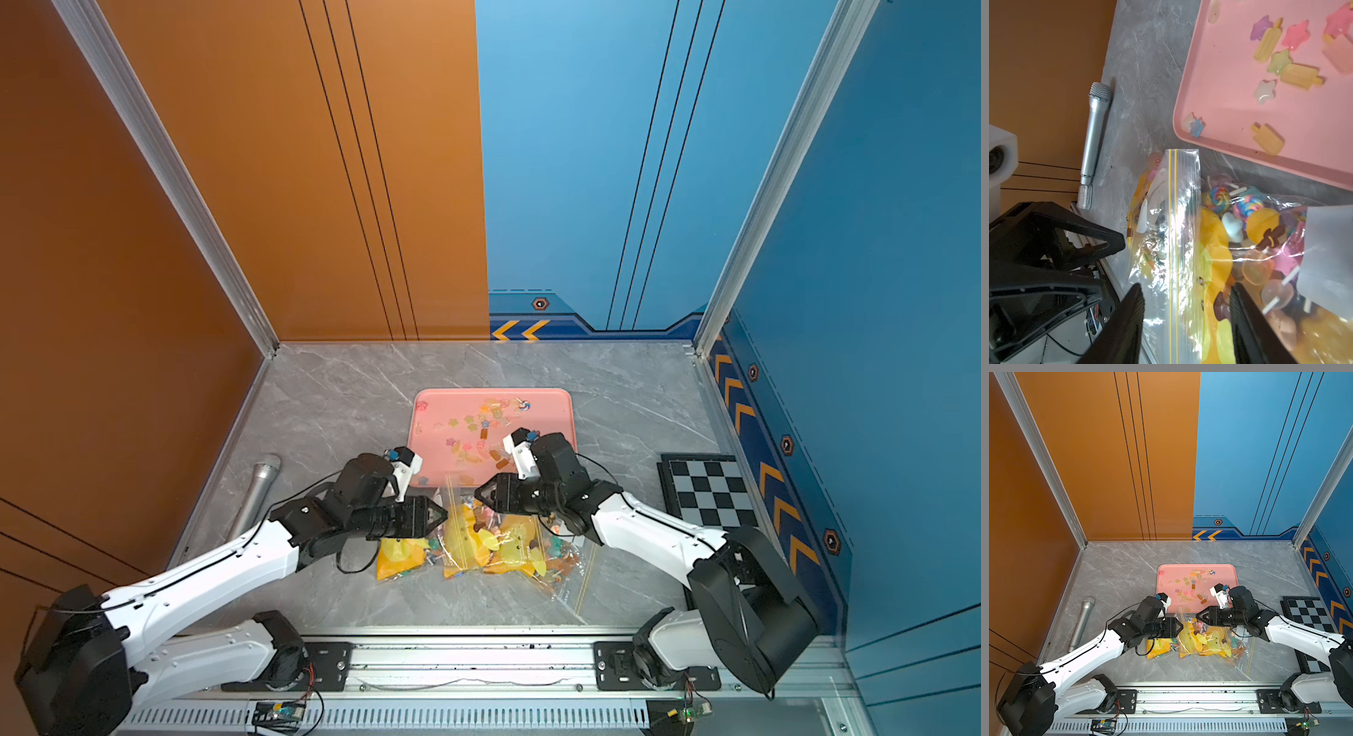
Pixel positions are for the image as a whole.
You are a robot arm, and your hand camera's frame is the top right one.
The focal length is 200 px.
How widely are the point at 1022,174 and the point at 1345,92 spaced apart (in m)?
0.700

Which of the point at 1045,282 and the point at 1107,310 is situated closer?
the point at 1045,282

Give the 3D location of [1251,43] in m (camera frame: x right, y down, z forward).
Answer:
(0.083, -0.133, 0.200)

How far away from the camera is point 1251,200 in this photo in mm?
165

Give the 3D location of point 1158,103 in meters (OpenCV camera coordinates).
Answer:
(-0.020, -0.120, 0.336)

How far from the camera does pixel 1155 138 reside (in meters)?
0.333

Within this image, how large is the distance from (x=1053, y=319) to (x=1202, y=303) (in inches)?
4.34

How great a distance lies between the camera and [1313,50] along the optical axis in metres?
0.154

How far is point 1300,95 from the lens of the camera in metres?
0.160

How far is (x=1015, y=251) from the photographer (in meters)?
0.170

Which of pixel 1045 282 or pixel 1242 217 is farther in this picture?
pixel 1242 217

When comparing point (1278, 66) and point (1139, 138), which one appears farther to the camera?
point (1139, 138)

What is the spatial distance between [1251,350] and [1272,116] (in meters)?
0.168

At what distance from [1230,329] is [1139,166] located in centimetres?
27.3

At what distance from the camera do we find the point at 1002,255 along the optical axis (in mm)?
158

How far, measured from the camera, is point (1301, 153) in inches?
6.14

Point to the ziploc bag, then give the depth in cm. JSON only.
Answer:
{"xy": [1185, 195], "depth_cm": 16.8}

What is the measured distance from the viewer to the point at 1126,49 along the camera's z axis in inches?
18.15
